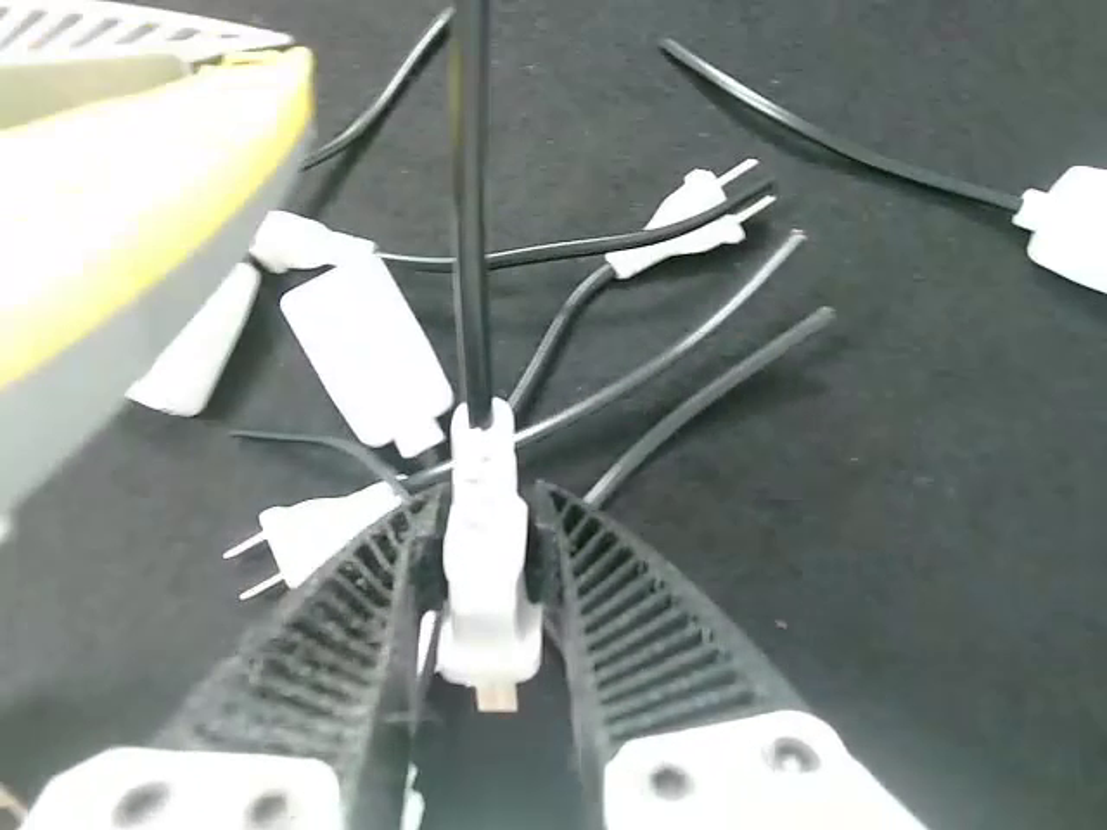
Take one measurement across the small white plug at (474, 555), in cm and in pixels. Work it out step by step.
Physical size ≈ 1.2 cm
Opposite edges: (443, 555), (524, 555)
Apparent size = 524 - 443 = 81 px
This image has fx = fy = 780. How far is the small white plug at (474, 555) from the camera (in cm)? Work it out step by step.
Depth = focal length × physical size / apparent size = 780 × 1.2 / 81 = 11.6 cm
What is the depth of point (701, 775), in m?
0.074
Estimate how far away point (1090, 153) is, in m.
0.252
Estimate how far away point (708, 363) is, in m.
0.234
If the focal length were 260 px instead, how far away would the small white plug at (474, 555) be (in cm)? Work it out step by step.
Depth = focal length × physical size / apparent size = 260 × 1.2 / 81 = 3.9 cm
